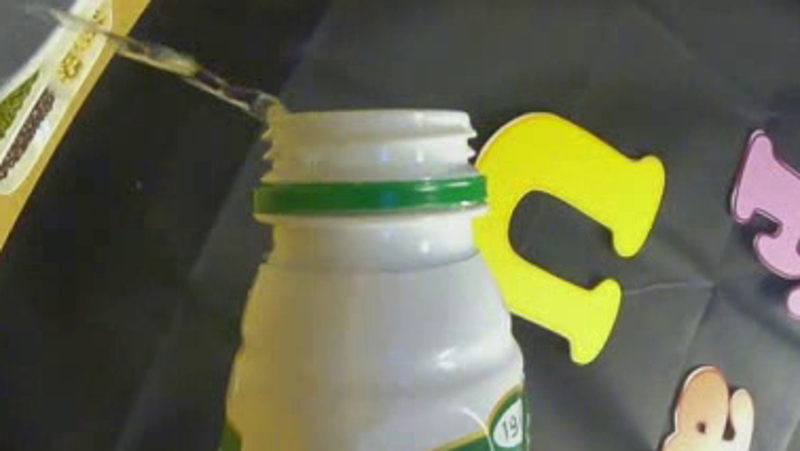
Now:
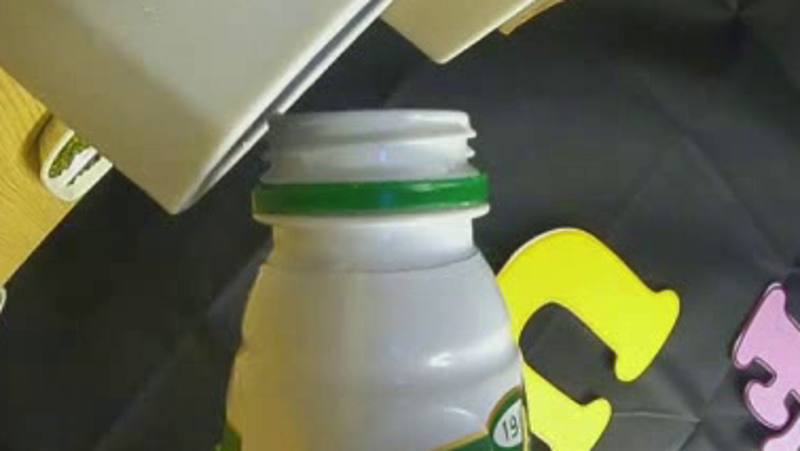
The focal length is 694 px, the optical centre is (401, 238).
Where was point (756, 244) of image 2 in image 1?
[729, 94]
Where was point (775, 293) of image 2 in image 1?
[760, 140]
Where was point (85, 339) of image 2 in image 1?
[81, 328]
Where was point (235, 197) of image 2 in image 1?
[188, 155]
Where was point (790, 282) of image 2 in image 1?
[772, 127]
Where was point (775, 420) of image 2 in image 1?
[792, 270]
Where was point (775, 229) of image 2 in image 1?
[744, 77]
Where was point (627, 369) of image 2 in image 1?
[626, 244]
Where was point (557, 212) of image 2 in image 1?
[519, 100]
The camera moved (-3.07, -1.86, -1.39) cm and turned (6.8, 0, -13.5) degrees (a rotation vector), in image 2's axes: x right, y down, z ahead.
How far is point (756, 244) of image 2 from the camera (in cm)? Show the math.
In image 1: (729, 94)
Lens distortion: too large to triangulate
Depth by eye ≈ 115.1 cm
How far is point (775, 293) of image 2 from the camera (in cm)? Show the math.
In image 1: (760, 140)
Lens distortion: too large to triangulate
Depth by eye ≈ 116.6 cm
